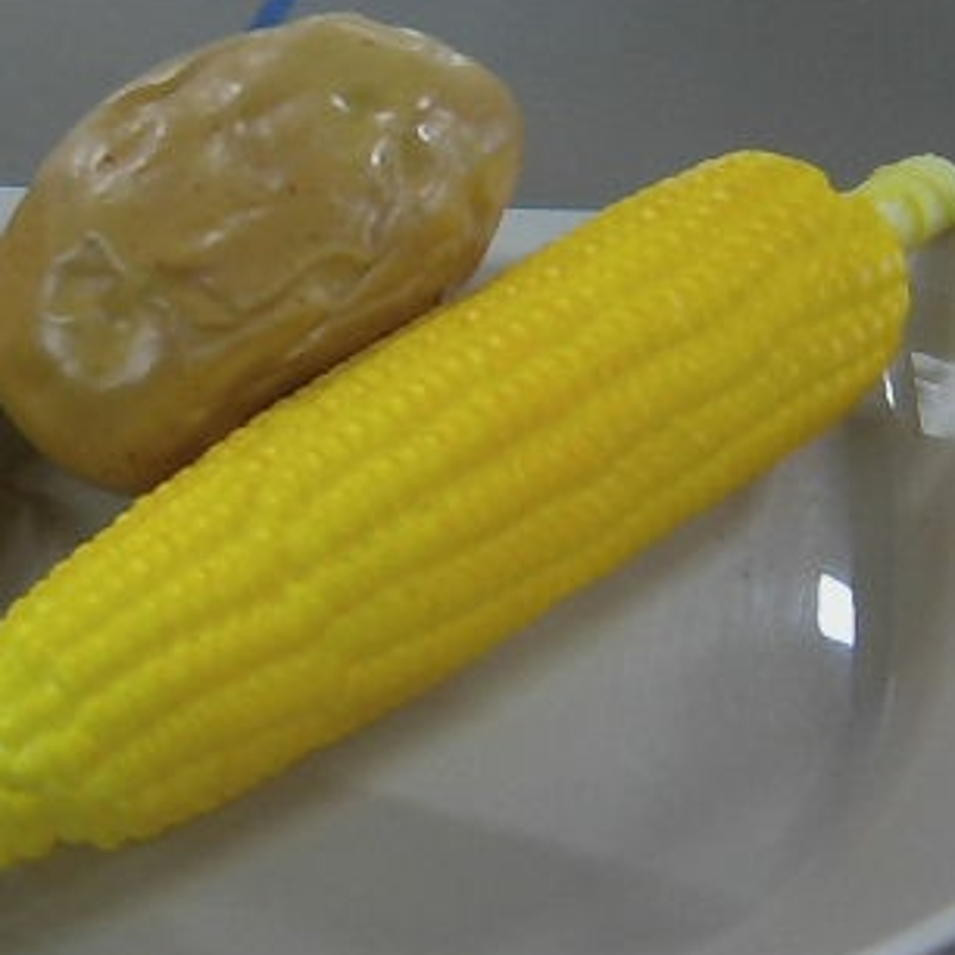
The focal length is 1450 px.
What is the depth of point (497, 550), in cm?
19.2
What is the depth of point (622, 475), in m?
0.199
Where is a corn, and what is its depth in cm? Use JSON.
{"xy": [369, 535], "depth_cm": 18.7}
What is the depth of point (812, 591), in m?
0.233
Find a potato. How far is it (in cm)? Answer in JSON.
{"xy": [291, 185], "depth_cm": 22.2}
